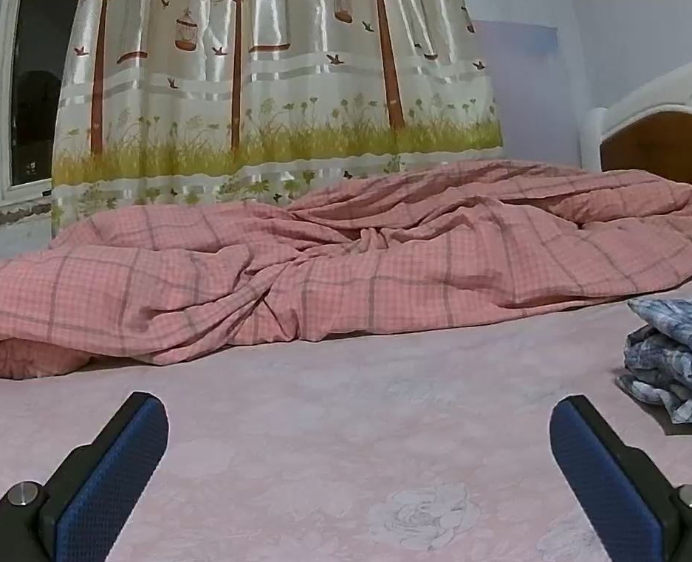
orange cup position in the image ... Not found.
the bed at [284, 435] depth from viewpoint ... 0.404 metres.
